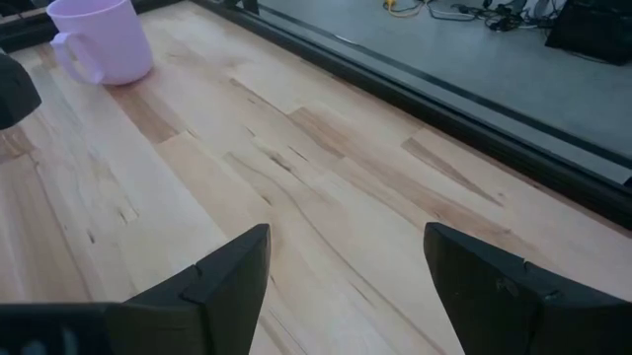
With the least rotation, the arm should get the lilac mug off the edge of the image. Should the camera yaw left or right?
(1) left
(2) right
(2)
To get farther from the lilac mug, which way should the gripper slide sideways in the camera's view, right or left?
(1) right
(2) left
(1)
